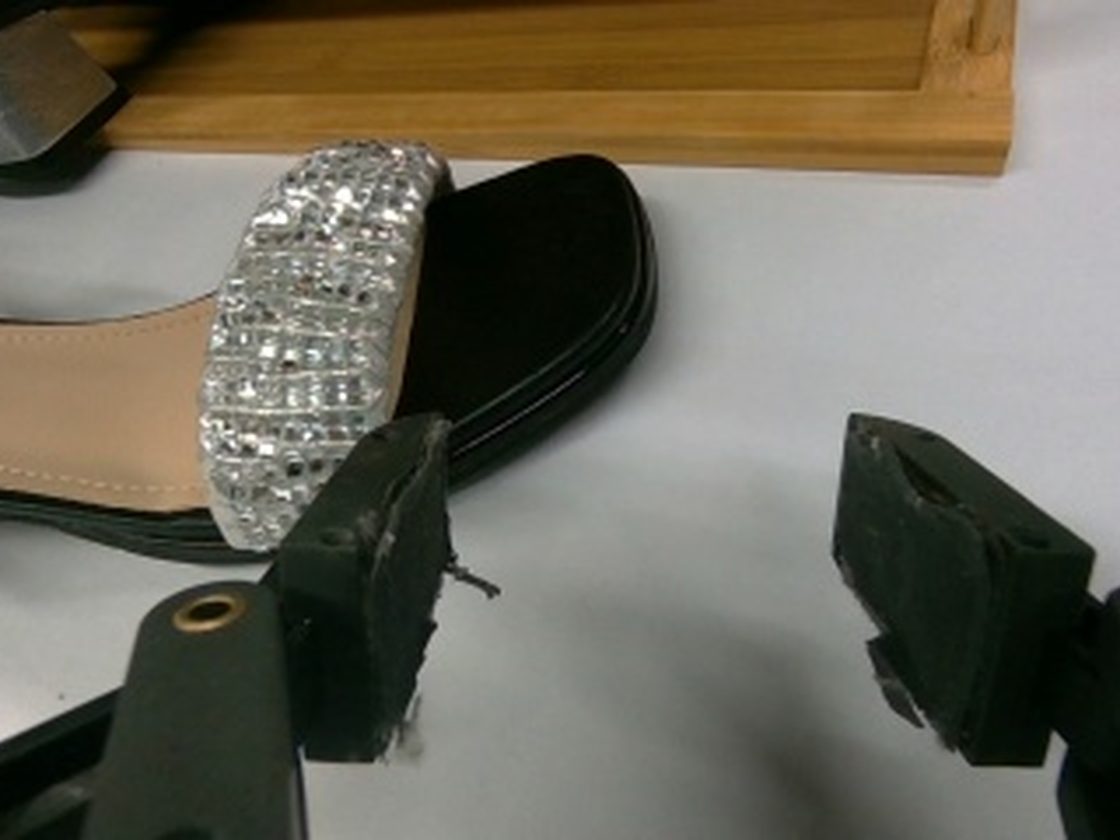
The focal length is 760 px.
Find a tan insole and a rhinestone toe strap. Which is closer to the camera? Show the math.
Tan insole: pixel (43, 411), depth ≈ 15.7 cm
Rhinestone toe strap: pixel (323, 274), depth ≈ 13.2 cm
Compare the depths: 13.2 < 15.7
Closer to the camera: rhinestone toe strap
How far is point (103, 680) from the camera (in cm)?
14.8
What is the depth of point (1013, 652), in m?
0.07
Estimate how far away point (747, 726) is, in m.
0.12
